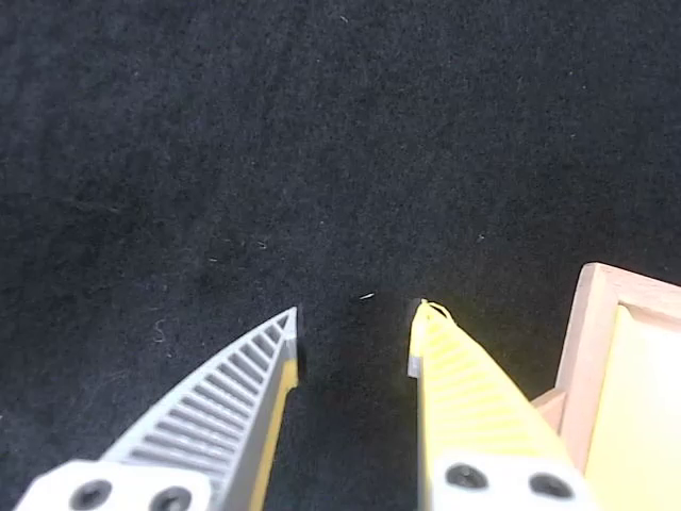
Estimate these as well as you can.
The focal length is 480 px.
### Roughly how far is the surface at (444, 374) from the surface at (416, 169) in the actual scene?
7 cm.

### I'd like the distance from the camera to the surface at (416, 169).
15 cm.

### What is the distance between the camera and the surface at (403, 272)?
14 cm.

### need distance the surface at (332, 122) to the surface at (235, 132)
3 cm.

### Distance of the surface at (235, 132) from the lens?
14 cm.

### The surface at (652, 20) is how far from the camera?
16 cm.

